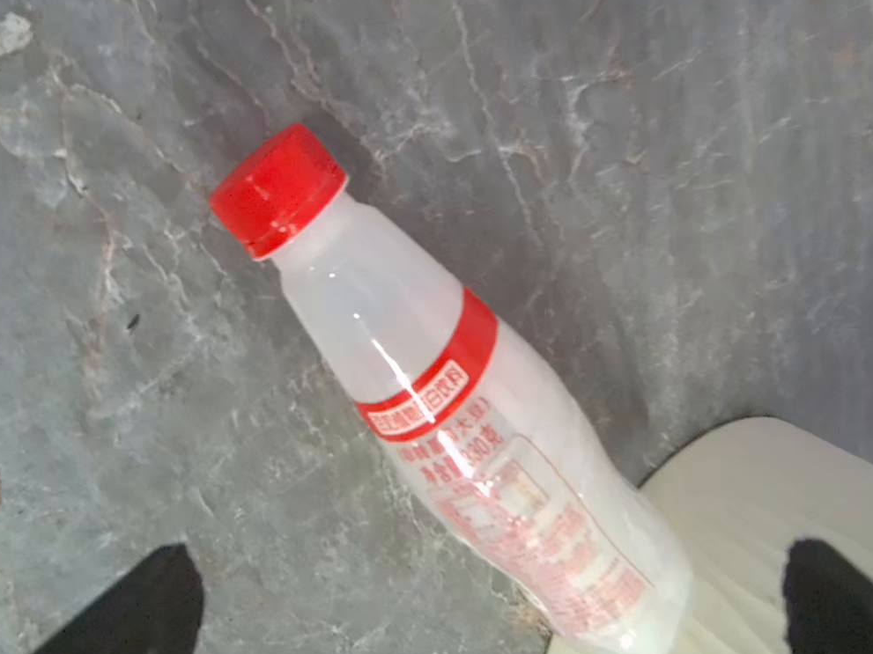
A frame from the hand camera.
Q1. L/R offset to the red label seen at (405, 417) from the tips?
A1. 18 millimeters to the left, approximately.

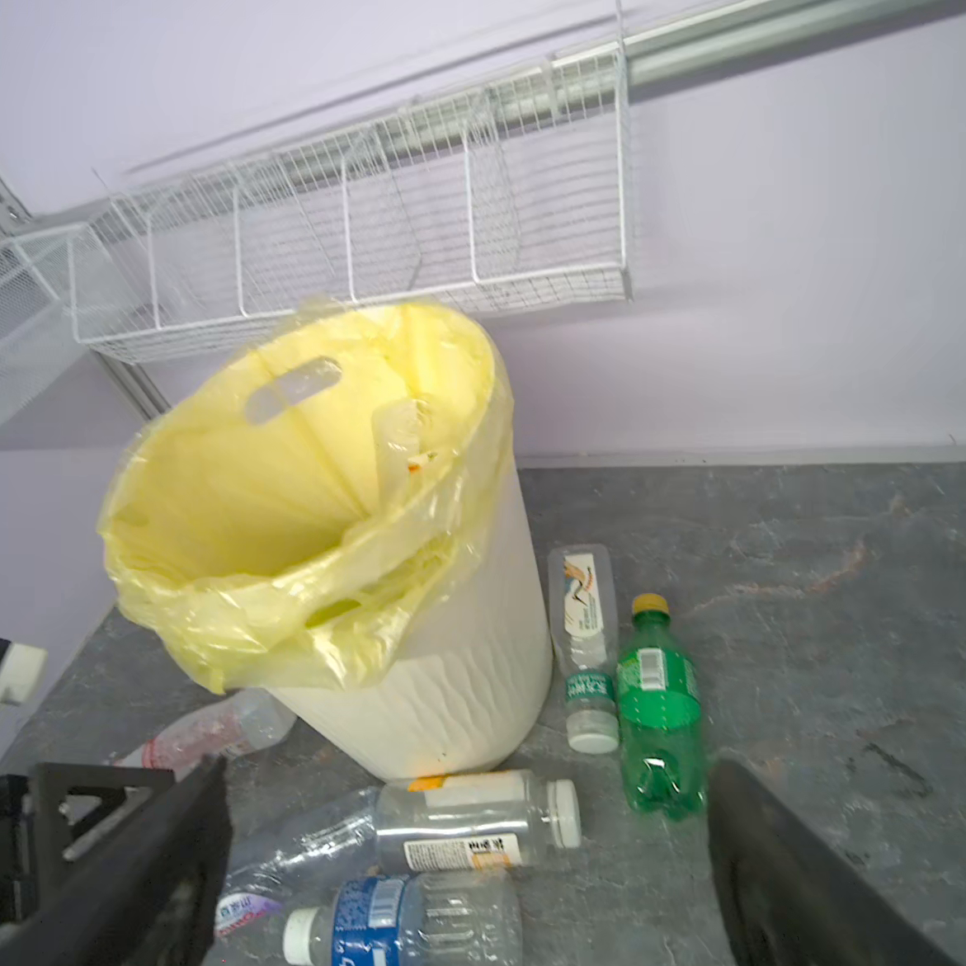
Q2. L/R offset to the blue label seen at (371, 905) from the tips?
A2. 61 millimeters to the left, approximately.

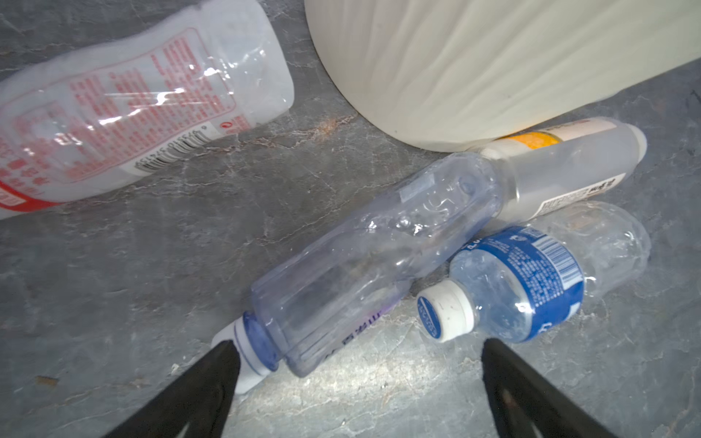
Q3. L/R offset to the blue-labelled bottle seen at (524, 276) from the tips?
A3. 97 millimeters to the right, approximately.

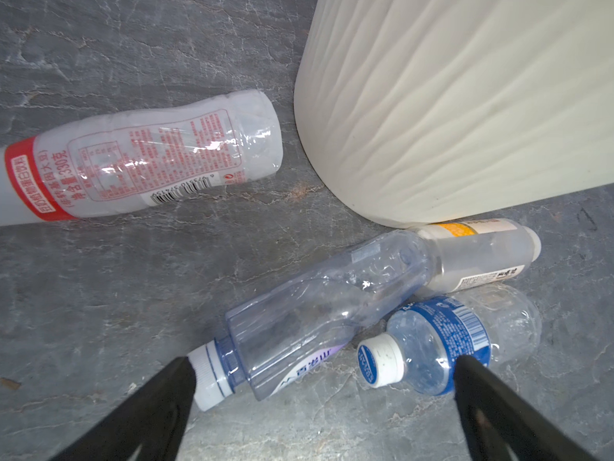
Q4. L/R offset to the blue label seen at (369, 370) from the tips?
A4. 38 millimeters to the right, approximately.

